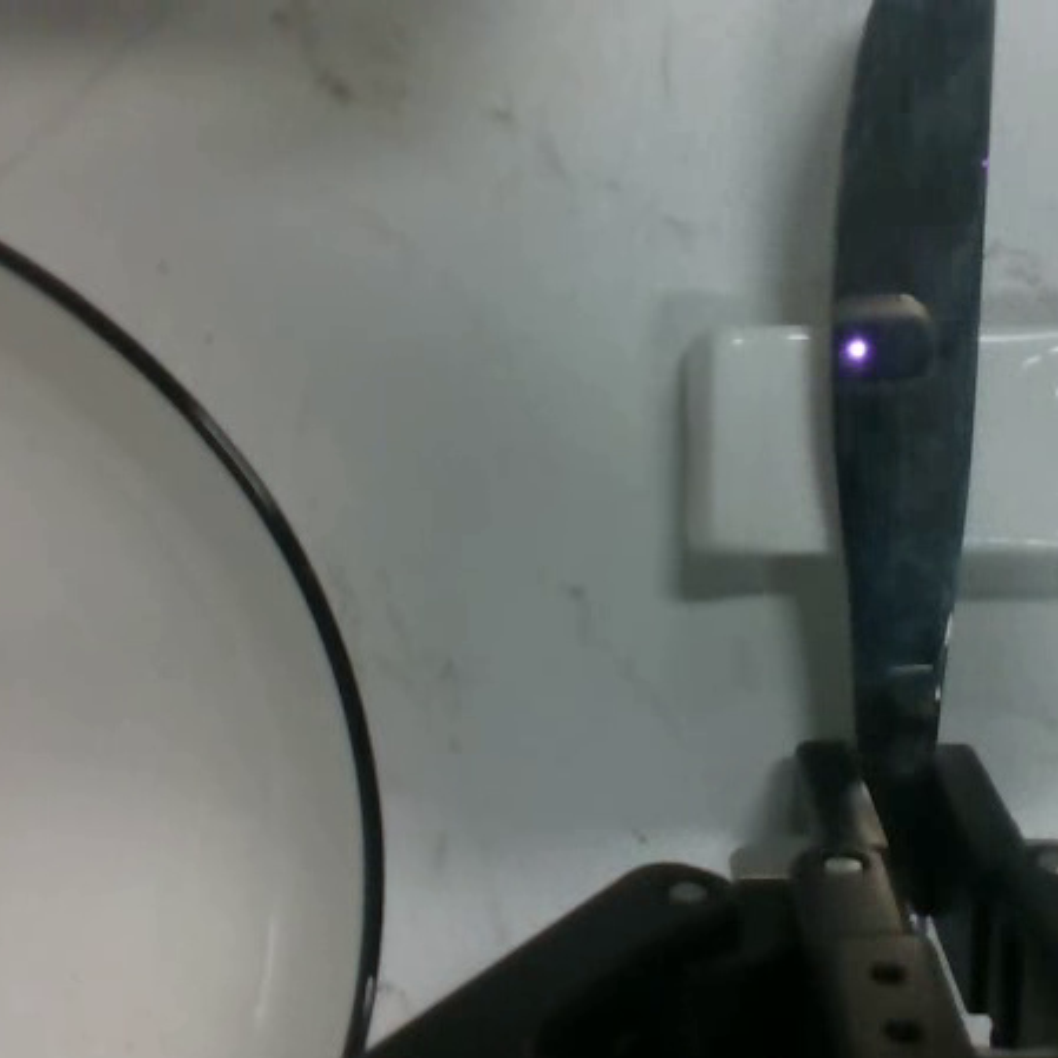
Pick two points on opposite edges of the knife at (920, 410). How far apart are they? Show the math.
Physical span ≈ 1.8 cm
Endpoints: (832, 406), (970, 413)
Apparent span = √((970 − 832)² + (413 − 406)²) = 138 px
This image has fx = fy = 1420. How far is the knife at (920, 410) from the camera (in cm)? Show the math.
Depth = focal length × physical span ÷ apparent span = 1420 × 1.8 ÷ 138 = 18.5 cm
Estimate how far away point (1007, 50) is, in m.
0.205
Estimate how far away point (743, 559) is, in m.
0.207
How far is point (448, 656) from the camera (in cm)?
20.7
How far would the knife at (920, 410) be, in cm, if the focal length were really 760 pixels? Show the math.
Depth = focal length × physical span ÷ apparent span = 760 × 1.8 ÷ 138 = 9.9 cm
